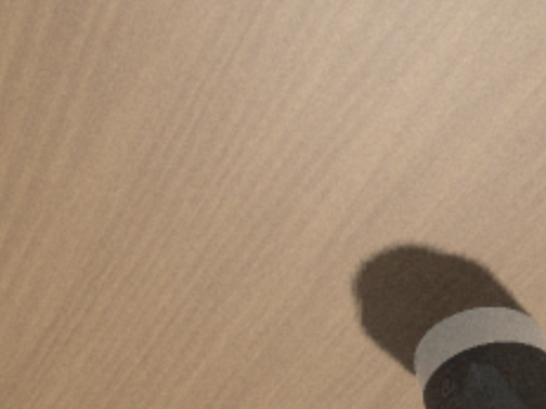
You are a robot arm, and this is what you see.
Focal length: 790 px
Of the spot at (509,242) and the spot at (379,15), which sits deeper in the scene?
the spot at (509,242)

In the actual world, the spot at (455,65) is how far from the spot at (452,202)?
around 4.3 cm

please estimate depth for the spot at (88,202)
around 21.9 cm

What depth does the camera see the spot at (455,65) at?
around 20.1 cm

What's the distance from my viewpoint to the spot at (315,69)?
around 20.0 cm

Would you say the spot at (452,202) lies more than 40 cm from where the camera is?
no

